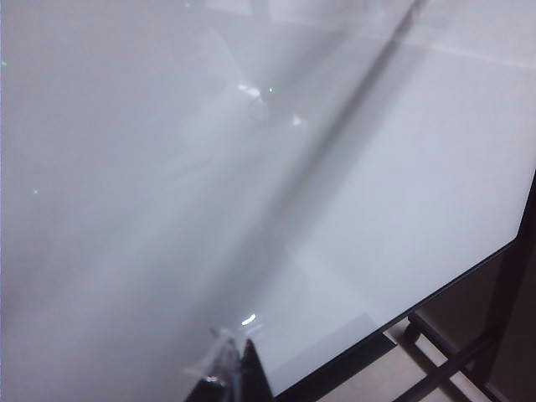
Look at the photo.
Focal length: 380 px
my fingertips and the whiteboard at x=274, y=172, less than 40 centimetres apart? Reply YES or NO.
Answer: YES.
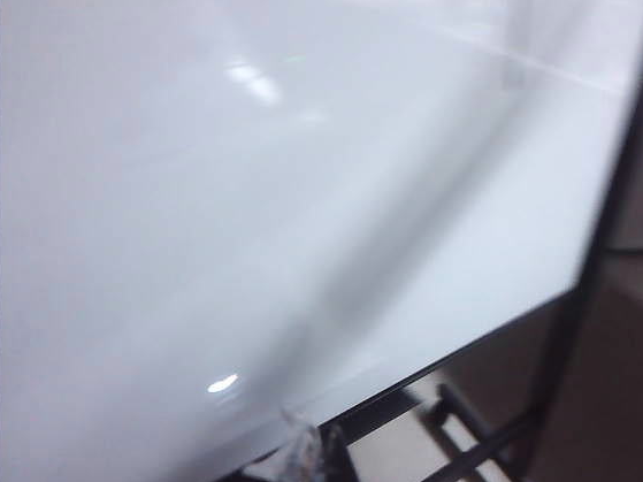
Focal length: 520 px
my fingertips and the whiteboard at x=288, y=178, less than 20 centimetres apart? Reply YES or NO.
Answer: NO.
